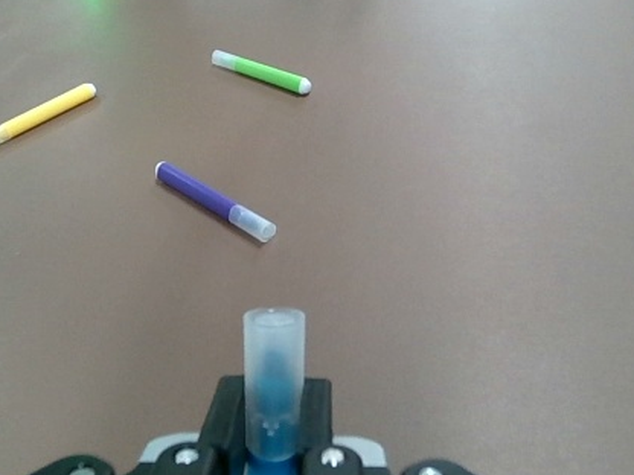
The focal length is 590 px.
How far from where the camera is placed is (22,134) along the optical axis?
0.568 metres

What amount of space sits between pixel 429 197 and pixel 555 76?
20.4 centimetres

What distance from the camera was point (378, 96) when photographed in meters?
0.543

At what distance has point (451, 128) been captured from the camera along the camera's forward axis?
1.625 ft

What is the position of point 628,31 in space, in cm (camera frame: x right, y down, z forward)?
(31.4, -20.8, 57.8)

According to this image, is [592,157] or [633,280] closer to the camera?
[633,280]

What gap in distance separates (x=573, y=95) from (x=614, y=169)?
0.104 metres

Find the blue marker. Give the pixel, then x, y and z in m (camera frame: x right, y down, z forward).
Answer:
(275, 390), at (-0.011, 0.038, 0.151)

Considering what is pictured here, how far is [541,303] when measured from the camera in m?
0.360

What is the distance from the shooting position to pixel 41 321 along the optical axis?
39.4cm

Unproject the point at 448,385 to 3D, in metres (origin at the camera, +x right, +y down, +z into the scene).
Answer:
(0.072, 0.081, 0.328)

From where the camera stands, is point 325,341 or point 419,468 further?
point 325,341

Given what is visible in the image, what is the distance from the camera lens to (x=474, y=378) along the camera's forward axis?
1.082 ft

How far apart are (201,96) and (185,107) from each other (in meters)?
0.022

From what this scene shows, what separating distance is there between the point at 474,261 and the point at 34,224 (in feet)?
1.113

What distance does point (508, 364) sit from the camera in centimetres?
33.3

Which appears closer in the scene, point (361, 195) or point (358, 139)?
point (361, 195)

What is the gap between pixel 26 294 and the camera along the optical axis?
0.414 meters
